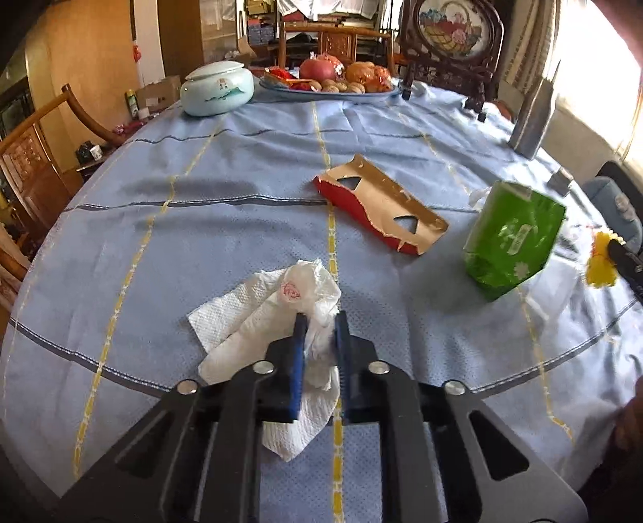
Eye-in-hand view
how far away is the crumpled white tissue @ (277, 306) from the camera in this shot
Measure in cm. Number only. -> 12.8
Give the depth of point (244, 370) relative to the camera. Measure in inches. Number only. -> 2.9
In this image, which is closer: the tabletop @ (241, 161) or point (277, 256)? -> point (277, 256)
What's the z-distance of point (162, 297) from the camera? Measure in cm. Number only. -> 13.4
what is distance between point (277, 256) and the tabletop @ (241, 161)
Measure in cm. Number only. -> 13.2
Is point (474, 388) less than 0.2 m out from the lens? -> Yep
